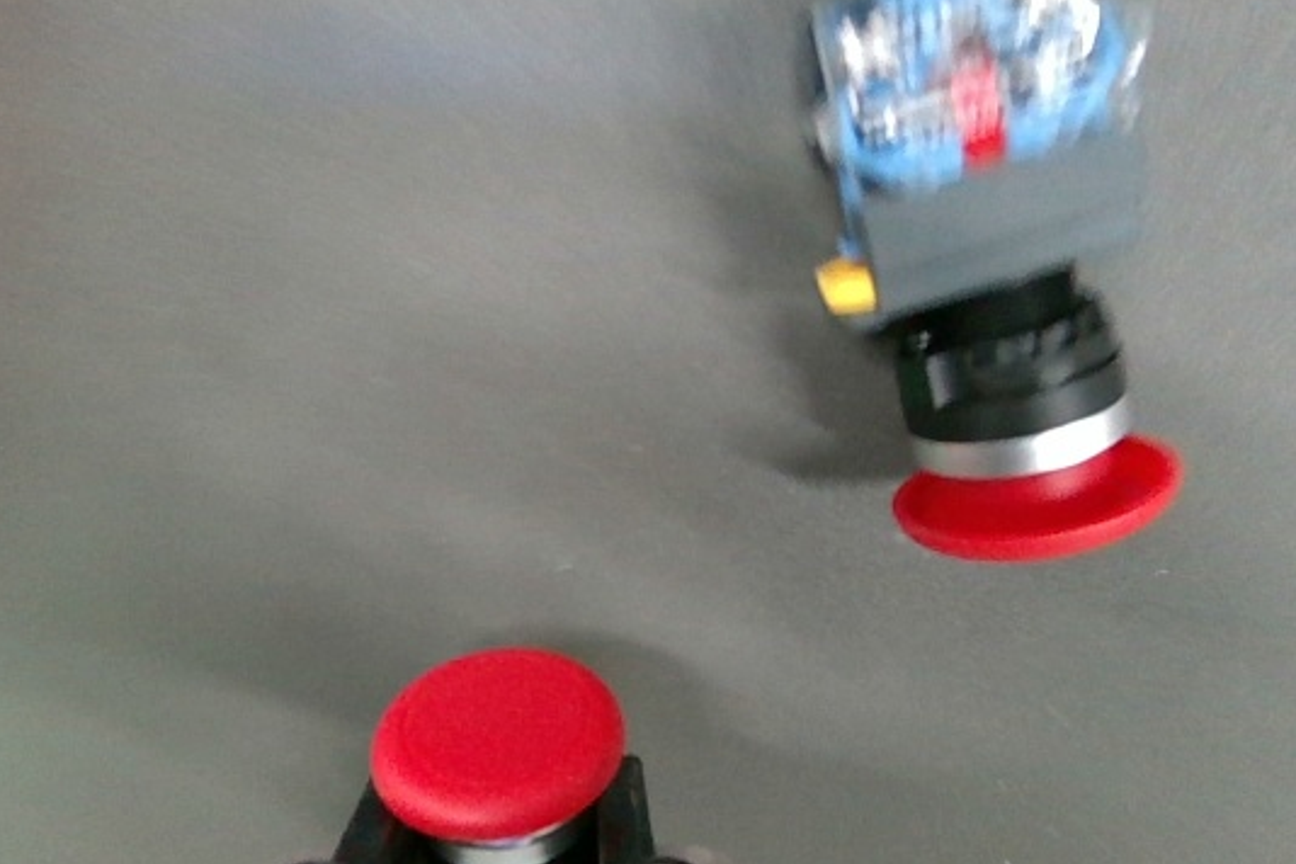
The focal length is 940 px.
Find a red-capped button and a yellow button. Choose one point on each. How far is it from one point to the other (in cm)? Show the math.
Red-capped button: at (501, 741), depth ≈ 13.9 cm
Yellow button: at (845, 285), depth ≈ 12.3 cm
Difference in the image plane ≈ 7.9 cm
Depth difference = 13.9 − 12.3 = 1.6 cm
Straight-line distance = √(difference in the image plane² + depth difference²) = √(7.9² + 1.6²) = 8.1 cm
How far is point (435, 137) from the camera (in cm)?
14.4
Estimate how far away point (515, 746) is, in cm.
13.8
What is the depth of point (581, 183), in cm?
14.4
